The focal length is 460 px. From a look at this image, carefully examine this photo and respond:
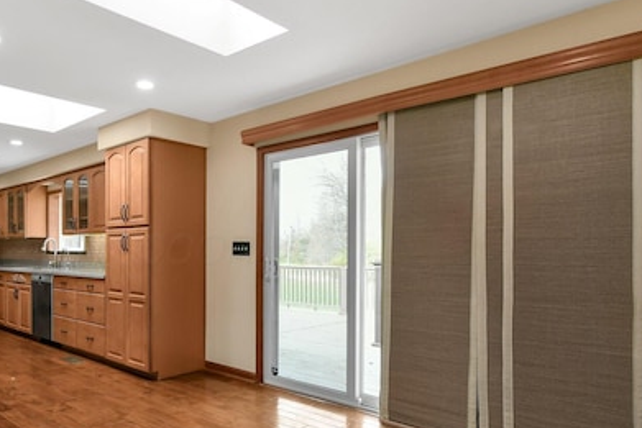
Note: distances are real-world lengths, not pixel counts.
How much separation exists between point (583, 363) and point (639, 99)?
1371mm

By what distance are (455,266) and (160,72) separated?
244cm

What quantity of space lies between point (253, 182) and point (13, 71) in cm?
210

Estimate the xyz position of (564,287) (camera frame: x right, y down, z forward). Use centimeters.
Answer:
(129, 42, 273)

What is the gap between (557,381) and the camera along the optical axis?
269cm

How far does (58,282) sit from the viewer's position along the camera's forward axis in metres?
5.14

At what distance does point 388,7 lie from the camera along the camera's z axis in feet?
8.61

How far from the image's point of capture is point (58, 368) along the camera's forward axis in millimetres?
4199

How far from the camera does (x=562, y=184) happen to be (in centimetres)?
279

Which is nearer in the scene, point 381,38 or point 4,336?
point 381,38

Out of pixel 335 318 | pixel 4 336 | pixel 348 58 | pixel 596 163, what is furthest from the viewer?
pixel 4 336

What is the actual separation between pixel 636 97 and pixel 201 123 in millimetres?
3394

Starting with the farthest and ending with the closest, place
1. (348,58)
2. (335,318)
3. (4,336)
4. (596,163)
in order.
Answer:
(4,336)
(335,318)
(348,58)
(596,163)

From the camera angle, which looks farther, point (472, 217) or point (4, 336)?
point (4, 336)

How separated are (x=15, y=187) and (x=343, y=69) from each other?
5.90m

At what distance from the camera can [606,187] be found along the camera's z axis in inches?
105

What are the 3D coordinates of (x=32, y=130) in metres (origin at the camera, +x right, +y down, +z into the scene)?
(-3.11, -0.91, 4.51)

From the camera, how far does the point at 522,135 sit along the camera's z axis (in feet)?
9.60

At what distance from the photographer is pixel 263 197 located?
13.6 feet

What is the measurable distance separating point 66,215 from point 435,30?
200 inches

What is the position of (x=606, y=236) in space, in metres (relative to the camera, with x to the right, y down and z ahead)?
(1.44, 0.13, 2.65)

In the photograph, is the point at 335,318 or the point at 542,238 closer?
the point at 542,238

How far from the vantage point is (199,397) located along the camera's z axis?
358 cm
